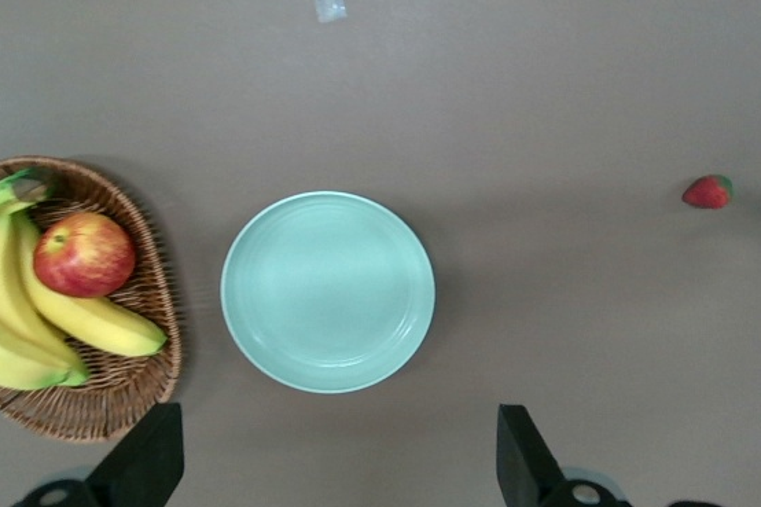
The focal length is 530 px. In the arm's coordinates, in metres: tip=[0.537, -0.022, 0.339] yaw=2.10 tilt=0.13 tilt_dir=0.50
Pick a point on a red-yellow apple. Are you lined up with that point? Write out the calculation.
Red-yellow apple: at (85, 253)
Going straight down, the gripper lands at: (364, 204)
Offset right in the image ≈ -0.233 m
Offset up in the image ≈ -0.028 m
Image right, in the arm's axes = (cos(yaw), sin(yaw)) = (cos(2.10), sin(2.10)) = (-0.505, 0.863)
Image up, in the arm's axes = (-sin(yaw), cos(yaw)) = (-0.863, -0.505)
Move = offset right × image right + offset up × image up = -0.233 × (-0.505, 0.863) + (-0.028) × (-0.863, -0.505) = (0.142, -0.187) m
Goal = tip + move = (0.537, -0.022) + (0.142, -0.187) = (0.679, -0.209) m
Distance to move = √(0.142² + (-0.187)²) = 0.235 m
Lined up (within 0.02 m)? 0.235 ≥ 0.02, so no
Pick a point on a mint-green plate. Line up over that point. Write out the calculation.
Mint-green plate: at (330, 283)
Going straight down, the gripper lands at: (364, 204)
Offset right in the image ≈ -0.036 m
Offset up in the image ≈ -0.082 m
Image right, in the arm's axes = (cos(yaw), sin(yaw)) = (cos(2.10), sin(2.10)) = (-0.505, 0.863)
Image up, in the arm's axes = (-sin(yaw), cos(yaw)) = (-0.863, -0.505)
Move = offset right × image right + offset up × image up = -0.036 × (-0.505, 0.863) + (-0.082) × (-0.863, -0.505) = (0.089, 0.010) m
Goal = tip + move = (0.537, -0.022) + (0.089, 0.010) = (0.626, -0.012) m
Distance to move = √(0.089² + 0.010²) = 0.090 m
Lined up before moving (within 0.02 m)? 0.090 ≥ 0.02, so no
